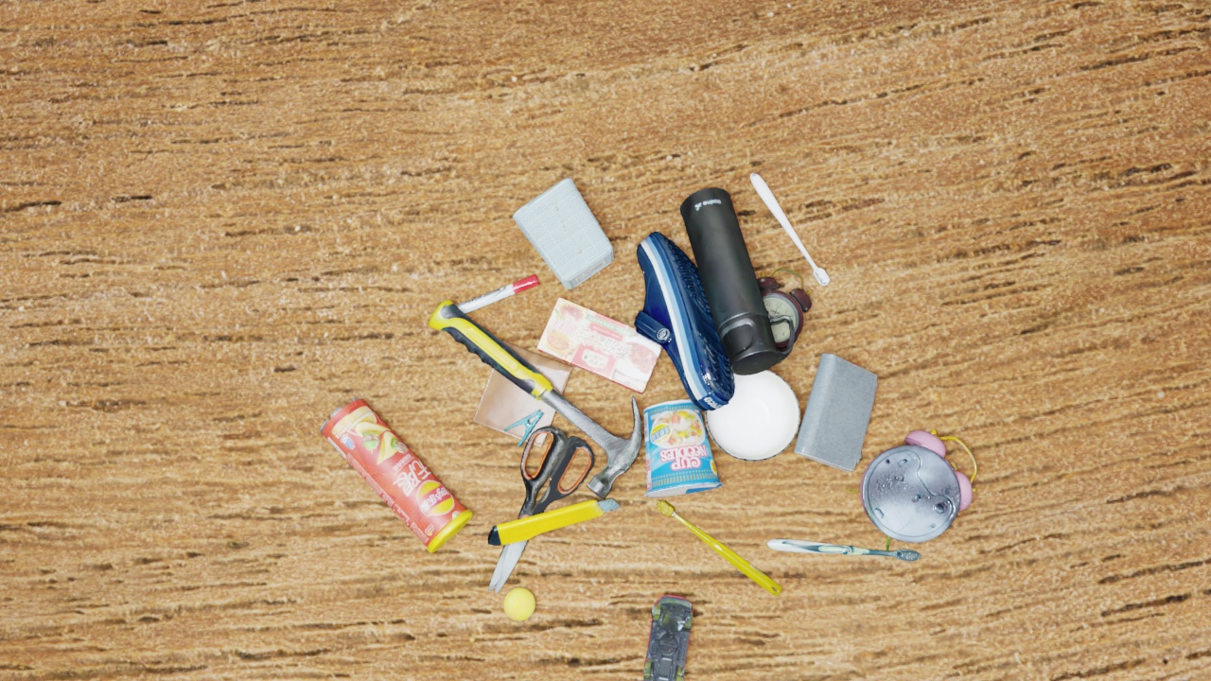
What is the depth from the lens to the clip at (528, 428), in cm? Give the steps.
Opposite edges: (503, 429), (543, 413)
Physical size parallel to the image plane: about 5.6 cm
Size in the image = sqrt((543 - 503)^2 + (429 - 413)^2) = 43 px
Focal length: about 870 px
Distance from the camera = focal length * physical size / size in the image = 870 * 5.6 / 43 = 113.3 cm
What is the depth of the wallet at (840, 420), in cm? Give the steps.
Opposite edges: (852, 363), (823, 464)
Physical size parallel to the image plane: about 13.2 cm
Size in the image = sqrt((852 - 823)^2 + (464 - 363)^2) = 105 px
Distance from the camera = focal length * physical size / size in the image = 870 * 13.2 / 105 = 109.4 cm
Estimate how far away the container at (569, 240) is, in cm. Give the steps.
Opposite edges: (539, 194), (593, 275)
Physical size parallel to the image plane: about 12.6 cm
Size in the image = sqrt((593 - 539)^2 + (275 - 194)^2) = 97 px
Distance from the camera = focal length * physical size / size in the image = 870 * 12.6 / 97 = 113.0 cm
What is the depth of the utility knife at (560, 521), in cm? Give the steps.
Opposite edges: (487, 538), (617, 504)
Physical size parallel to the image plane: about 17.2 cm
Size in the image = sqrt((617 - 487)^2 + (538 - 504)^2) = 134 px
Distance from the camera = focal length * physical size / size in the image = 870 * 17.2 / 134 = 111.7 cm
